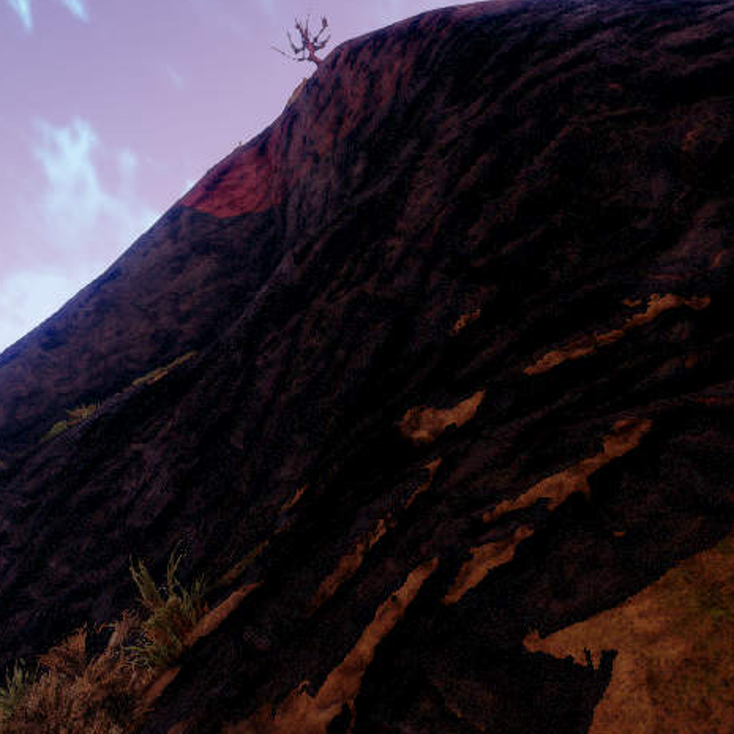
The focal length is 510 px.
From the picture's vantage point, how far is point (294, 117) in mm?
12706

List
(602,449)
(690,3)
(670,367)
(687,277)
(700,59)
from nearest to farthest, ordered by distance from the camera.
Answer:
(602,449)
(670,367)
(687,277)
(700,59)
(690,3)

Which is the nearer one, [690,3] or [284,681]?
[284,681]

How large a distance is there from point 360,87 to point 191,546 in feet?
29.5

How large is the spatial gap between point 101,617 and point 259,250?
921 centimetres

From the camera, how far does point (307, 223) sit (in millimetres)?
10249

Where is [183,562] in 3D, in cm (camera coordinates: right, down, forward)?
(-163, 172, 465)

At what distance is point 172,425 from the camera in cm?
700

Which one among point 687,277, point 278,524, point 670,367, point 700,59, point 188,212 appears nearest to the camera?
point 670,367

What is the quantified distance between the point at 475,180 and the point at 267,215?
922 centimetres

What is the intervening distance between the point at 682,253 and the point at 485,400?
4.19ft

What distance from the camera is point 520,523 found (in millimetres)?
1738

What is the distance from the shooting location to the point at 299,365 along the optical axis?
17.3 feet

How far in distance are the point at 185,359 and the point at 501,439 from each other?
8.64 metres

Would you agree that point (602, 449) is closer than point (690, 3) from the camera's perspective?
Yes

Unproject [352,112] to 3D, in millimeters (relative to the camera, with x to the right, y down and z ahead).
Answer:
(-286, -5113, 9745)

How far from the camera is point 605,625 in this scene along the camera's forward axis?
1239 millimetres

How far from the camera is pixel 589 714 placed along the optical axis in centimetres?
110

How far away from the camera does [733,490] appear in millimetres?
1341

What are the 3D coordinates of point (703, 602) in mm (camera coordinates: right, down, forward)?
(740, 511, 1151)

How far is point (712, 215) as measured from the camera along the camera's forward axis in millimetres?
2714

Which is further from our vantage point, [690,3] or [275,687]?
[690,3]

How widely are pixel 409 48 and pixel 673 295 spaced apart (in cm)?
848
